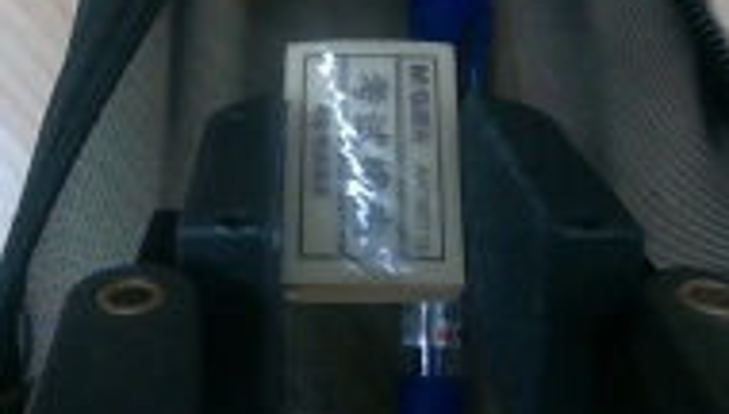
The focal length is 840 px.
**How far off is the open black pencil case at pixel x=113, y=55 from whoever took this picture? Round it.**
approx. 10 centimeters

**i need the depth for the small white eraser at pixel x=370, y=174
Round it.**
approx. 11 centimeters

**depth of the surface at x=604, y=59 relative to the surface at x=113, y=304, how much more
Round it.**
approx. 10 centimeters

